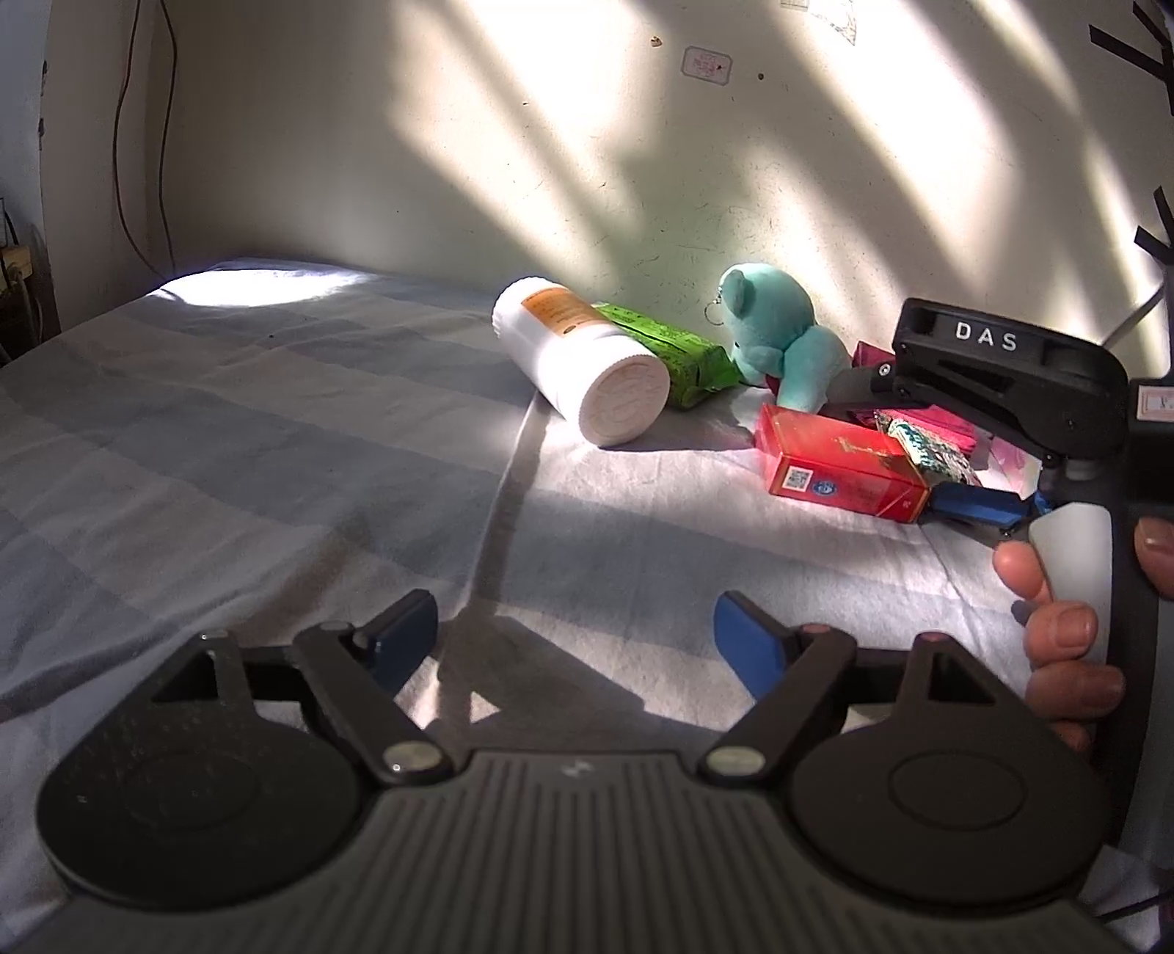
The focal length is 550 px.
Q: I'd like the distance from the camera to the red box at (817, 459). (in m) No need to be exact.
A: 0.23 meters
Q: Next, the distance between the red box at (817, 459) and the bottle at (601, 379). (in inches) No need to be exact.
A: 4 inches
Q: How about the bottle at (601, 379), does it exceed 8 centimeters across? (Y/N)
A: N
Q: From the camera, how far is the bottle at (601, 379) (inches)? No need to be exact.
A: 9 inches
